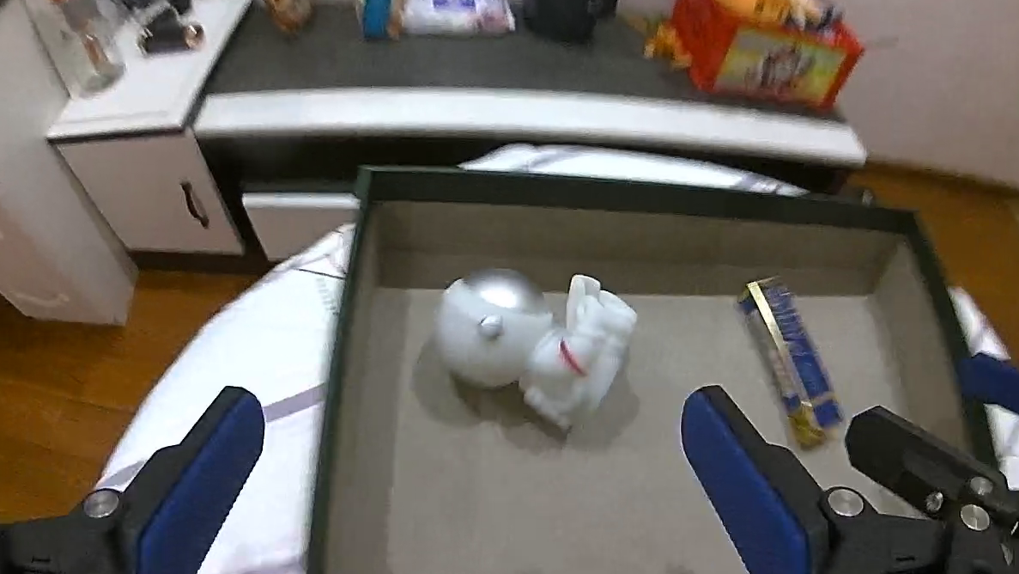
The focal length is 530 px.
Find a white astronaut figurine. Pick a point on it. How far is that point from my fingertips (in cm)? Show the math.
Where the fingertips would meet: pixel (467, 378), depth ≈ 13.1 cm
White astronaut figurine: pixel (497, 333), depth ≈ 17.6 cm
Ahead = object depth - fingertip depth = 17.6 - 13.1 = 4.5 cm
Right of the fingertips ≈ 1.0 cm
Down from the fingertips ≈ -0.4 cm
Straight-line distance = sqrt(ahead^2 + right^2 + down^2) = sqrt(4.5^2 + 1.0^2 + (-0.4)^2) = 4.6 cm
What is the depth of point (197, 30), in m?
0.774
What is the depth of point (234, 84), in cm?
79.1
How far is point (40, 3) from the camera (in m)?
0.586
